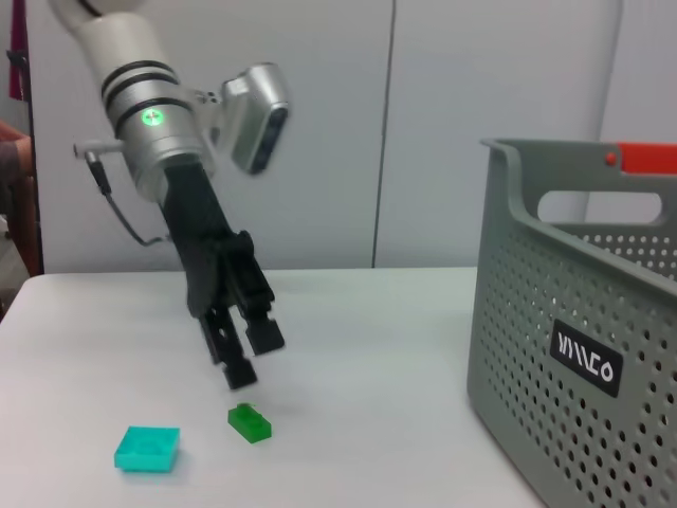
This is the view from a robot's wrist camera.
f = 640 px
Q1. Quick one: depth of the green block at (250,420)?
a. 132.3 centimeters
b. 43.2 centimeters
c. 24.7 centimeters
d. 75.6 centimeters
A1. b. 43.2 centimeters

Q2. Jaw opening for the green block at (250,420)? Use cm.
A2. 2.0 centimeters

